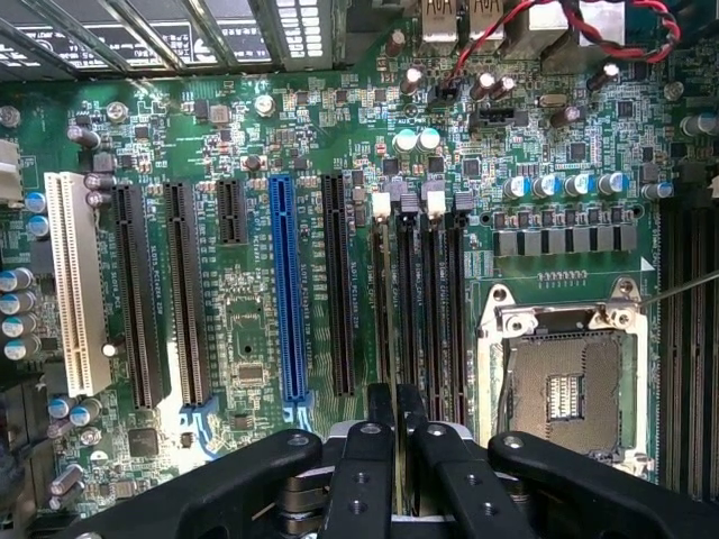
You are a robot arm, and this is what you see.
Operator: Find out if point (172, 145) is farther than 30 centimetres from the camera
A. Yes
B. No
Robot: B.
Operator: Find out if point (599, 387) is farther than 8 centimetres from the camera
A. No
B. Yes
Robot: B.
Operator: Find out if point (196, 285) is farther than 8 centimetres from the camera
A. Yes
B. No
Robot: A.
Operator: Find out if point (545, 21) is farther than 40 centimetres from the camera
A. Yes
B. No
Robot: B.
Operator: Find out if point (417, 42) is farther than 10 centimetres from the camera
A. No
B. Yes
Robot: B.
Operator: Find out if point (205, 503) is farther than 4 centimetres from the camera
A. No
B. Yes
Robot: B.
